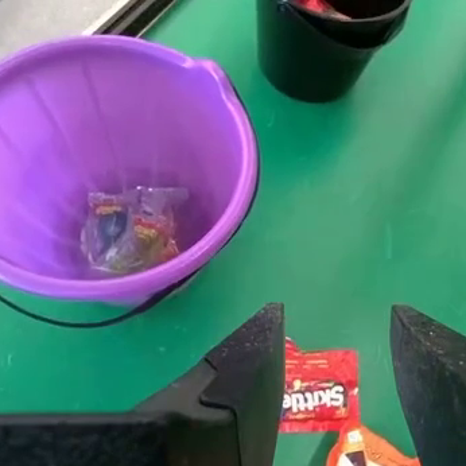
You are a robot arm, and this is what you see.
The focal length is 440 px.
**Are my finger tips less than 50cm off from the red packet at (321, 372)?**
Yes.

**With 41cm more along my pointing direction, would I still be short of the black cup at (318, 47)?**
No.

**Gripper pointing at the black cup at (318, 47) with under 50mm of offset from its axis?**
No.

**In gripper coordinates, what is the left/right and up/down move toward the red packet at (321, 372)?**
Right 0.5cm and down 14.8cm.

